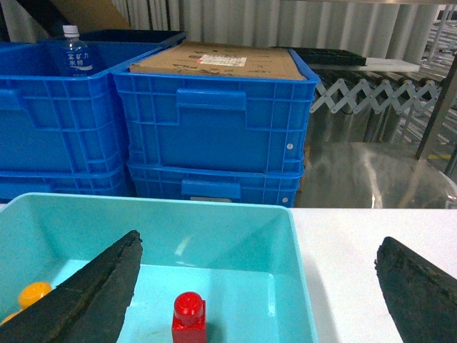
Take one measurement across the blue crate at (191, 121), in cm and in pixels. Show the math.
True size ≈ 29.0 cm
Edge pixels: (128, 128), (308, 109)
Size in pixels = √((308 - 128)² + (128 - 109)²) = 181 px
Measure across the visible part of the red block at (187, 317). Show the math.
True size ≈ 3.0 cm
Edge pixels: (173, 317), (205, 317)
Size in pixels = 205 - 173 = 32 px
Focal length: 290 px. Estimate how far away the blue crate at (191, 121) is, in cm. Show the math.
Depth = focal length × true size / size in pixels = 290 × 29.0 / 181 = 46.5 cm
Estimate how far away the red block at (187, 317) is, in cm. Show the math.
Depth = focal length × true size / size in pixels = 290 × 3.0 / 32 = 27.2 cm
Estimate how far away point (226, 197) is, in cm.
49.9
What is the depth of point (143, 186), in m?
0.518
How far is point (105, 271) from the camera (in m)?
0.078
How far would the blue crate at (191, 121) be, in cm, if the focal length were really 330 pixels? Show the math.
Depth = focal length × true size / size in pixels = 330 × 29.0 / 181 = 52.9 cm
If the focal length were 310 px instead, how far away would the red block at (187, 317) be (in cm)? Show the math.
Depth = focal length × true size / size in pixels = 310 × 3.0 / 32 = 29.1 cm
